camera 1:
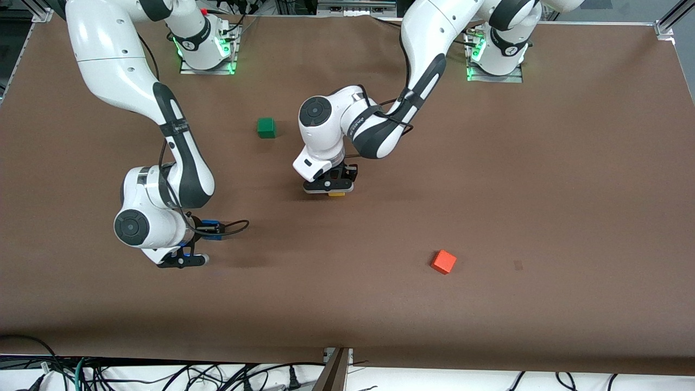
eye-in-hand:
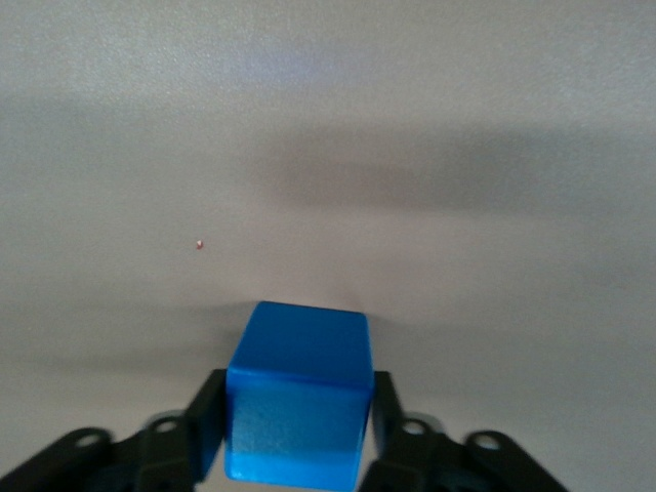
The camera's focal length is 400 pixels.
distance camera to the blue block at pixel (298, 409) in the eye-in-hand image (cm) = 13.3
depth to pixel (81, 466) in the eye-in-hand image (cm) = 9.8
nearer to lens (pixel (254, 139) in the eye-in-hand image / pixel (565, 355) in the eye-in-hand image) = pixel (254, 139) in the eye-in-hand image
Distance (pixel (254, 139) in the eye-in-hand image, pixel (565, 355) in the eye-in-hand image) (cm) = 16.9
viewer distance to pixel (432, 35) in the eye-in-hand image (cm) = 14.0
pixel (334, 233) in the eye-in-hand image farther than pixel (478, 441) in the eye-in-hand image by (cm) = 6.0
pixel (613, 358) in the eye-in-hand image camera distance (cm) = 18.2
